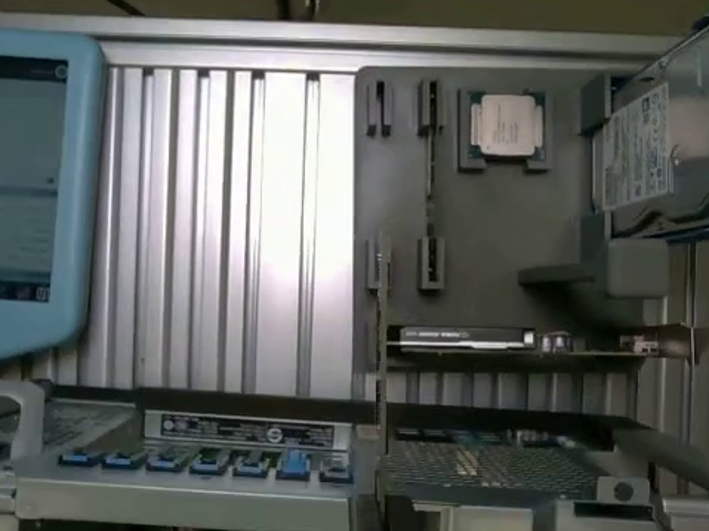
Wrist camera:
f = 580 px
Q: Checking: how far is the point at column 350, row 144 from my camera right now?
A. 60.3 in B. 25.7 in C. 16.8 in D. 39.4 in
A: C. 16.8 in
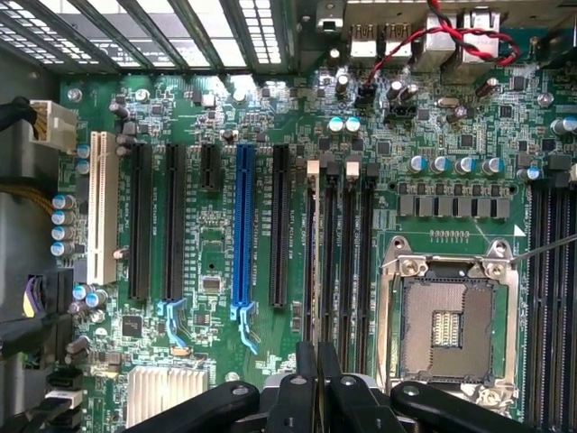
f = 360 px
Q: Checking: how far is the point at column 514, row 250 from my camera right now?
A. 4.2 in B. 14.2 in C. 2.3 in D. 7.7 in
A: D. 7.7 in
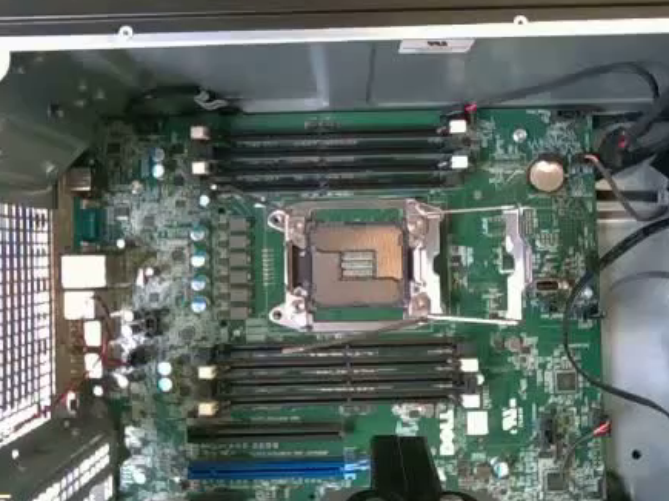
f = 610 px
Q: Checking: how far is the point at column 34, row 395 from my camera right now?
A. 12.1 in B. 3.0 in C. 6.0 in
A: A. 12.1 in
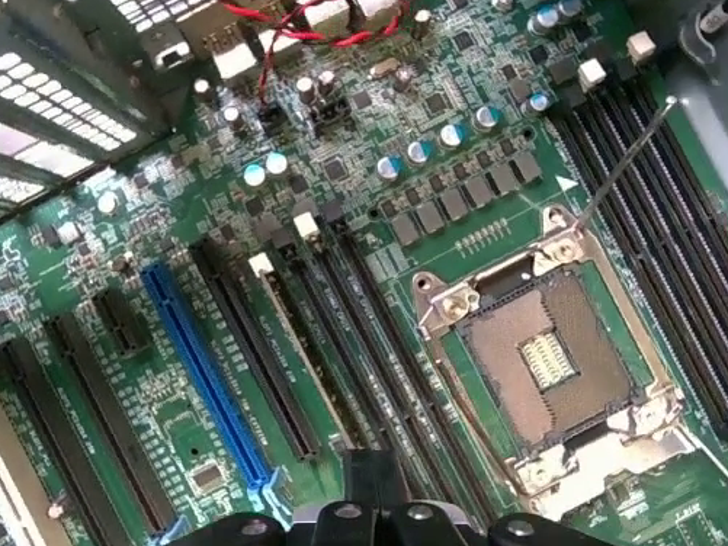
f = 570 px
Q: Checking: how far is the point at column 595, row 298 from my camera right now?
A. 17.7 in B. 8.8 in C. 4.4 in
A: B. 8.8 in
